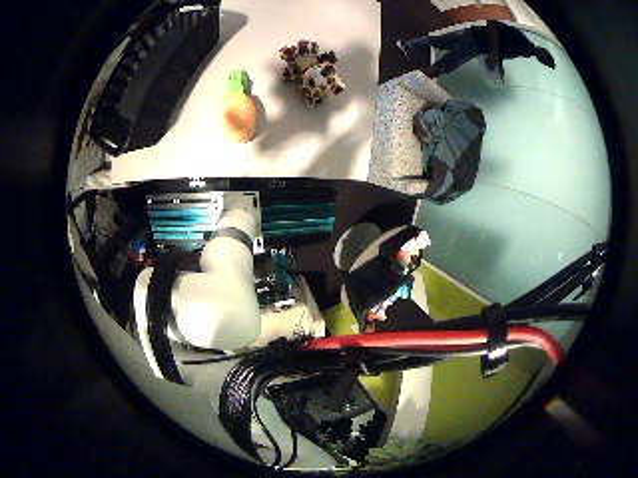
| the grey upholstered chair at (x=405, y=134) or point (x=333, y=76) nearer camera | Point (x=333, y=76) |
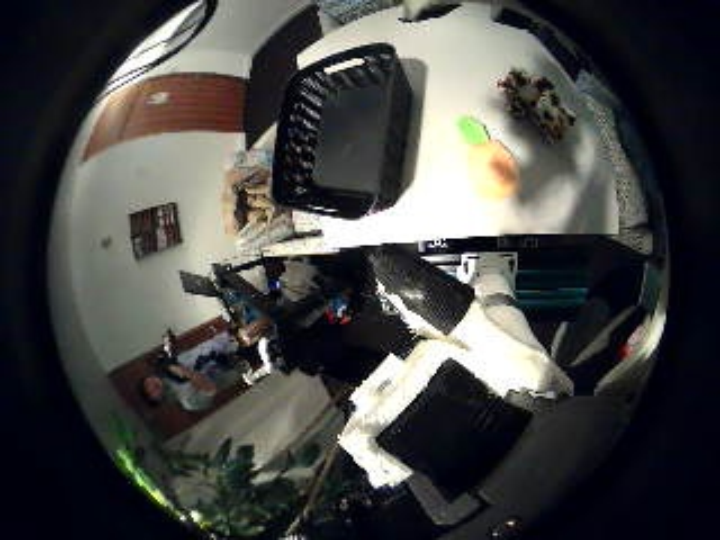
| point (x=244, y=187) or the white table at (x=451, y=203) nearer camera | The white table at (x=451, y=203) |
